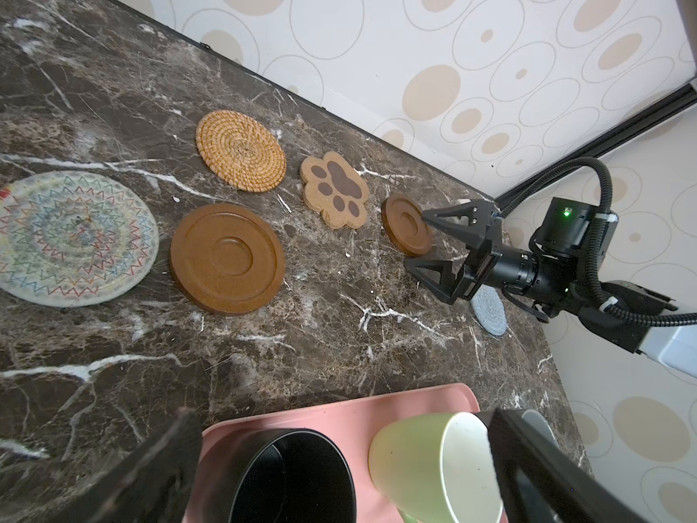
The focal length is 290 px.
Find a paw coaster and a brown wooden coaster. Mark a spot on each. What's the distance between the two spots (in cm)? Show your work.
Paw coaster: pixel (336, 193), depth ≈ 41.7 cm
Brown wooden coaster: pixel (228, 256), depth ≈ 29.1 cm
Offset in the image plane ≈ 13.4 cm
Depth offset = 41.7 - 29.1 = 12.6 cm
Total distance = √(offset in the image plane² + depth offset²) = √(13.4² + 12.6²) = 18.4 cm
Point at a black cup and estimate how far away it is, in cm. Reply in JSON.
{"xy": [277, 473], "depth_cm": 24.5}
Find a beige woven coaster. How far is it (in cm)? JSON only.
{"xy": [240, 149], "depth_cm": 35.0}
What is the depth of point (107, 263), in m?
0.233
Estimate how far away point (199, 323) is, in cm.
26.1
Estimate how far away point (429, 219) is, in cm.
37.2
